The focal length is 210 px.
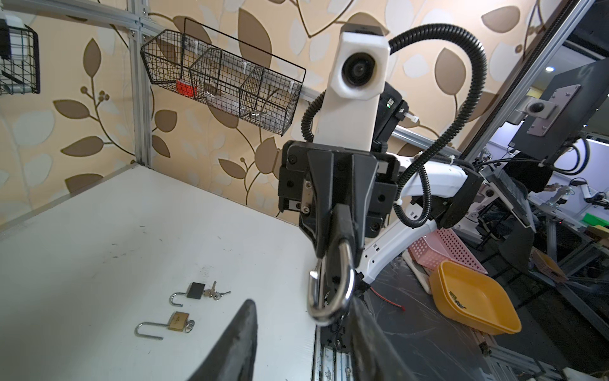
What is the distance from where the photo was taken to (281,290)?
55.3cm

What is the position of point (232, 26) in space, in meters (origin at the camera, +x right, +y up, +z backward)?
(-0.201, 0.427, -0.590)

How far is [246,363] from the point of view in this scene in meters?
0.078

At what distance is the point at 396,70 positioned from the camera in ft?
1.920

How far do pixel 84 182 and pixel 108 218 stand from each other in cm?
17.4

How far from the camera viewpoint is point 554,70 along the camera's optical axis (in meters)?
0.572

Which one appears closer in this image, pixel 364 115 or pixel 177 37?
pixel 364 115

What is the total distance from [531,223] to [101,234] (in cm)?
109.6

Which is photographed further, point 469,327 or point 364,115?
point 469,327

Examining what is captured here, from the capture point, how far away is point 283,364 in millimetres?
426

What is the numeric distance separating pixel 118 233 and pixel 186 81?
39.8cm

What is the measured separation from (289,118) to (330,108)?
0.449 meters

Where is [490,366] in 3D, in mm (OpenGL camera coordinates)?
(511, -450, -578)

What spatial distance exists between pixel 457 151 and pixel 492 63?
0.220m

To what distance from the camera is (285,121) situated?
1.779 feet

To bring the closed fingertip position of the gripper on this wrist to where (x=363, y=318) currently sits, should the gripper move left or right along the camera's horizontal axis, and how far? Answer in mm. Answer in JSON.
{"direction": "right", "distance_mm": 23}

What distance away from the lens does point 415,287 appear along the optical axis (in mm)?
728

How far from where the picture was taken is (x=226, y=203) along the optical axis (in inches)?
29.37

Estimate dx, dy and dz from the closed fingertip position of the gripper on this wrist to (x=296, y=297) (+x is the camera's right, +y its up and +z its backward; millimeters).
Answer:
(-20, -207, -457)

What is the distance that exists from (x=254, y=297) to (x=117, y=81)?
696 mm

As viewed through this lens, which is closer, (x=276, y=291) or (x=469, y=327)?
(x=276, y=291)

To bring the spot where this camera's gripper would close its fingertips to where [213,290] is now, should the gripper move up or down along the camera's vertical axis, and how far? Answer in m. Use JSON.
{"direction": "down", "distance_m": 0.164}

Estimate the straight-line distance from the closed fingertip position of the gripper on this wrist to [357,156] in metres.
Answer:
0.103

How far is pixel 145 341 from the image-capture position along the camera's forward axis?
0.383 meters

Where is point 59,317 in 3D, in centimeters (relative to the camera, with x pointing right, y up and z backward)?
(-42.8, -20.8, -37.0)

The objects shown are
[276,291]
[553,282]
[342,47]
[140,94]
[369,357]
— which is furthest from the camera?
[553,282]

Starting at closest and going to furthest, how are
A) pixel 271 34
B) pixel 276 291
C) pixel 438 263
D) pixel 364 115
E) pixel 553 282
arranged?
pixel 364 115
pixel 276 291
pixel 271 34
pixel 438 263
pixel 553 282
